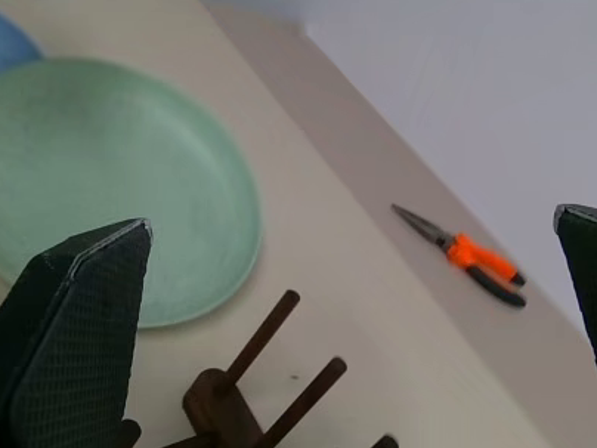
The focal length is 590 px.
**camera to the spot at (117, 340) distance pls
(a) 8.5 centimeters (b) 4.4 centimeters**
(a)

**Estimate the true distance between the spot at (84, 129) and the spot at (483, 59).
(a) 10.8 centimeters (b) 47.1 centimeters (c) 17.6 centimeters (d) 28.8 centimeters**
(b)

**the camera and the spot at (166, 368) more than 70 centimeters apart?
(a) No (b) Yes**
(a)

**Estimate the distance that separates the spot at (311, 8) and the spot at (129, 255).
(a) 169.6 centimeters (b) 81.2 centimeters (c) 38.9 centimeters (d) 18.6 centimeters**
(b)

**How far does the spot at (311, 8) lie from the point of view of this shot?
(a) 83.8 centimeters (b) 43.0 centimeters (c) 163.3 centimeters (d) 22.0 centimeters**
(a)

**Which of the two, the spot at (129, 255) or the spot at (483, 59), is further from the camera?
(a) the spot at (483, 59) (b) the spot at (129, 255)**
(a)

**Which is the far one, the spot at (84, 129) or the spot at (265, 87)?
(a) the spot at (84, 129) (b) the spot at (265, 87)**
(b)

